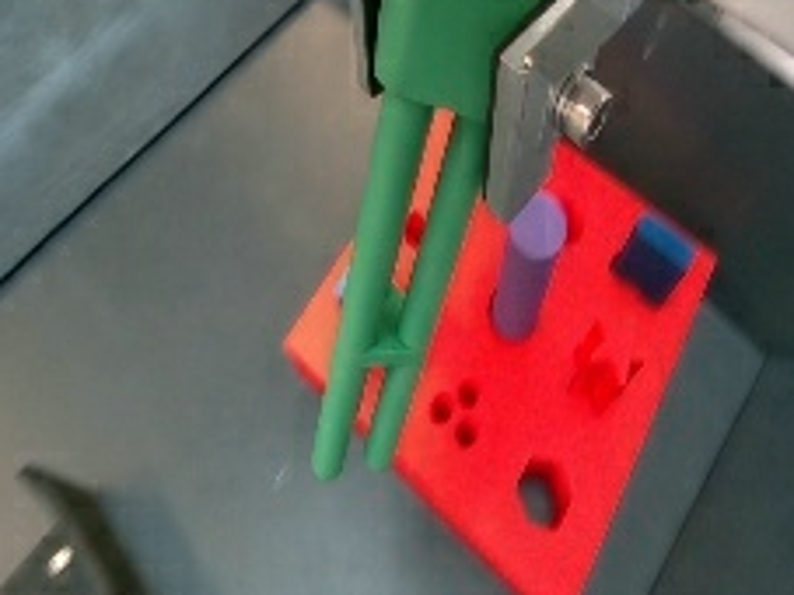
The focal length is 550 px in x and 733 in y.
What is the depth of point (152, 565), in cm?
38.3
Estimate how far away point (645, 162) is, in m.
0.44
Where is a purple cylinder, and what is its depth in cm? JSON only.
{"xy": [536, 236], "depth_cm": 30.5}
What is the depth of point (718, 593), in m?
0.34
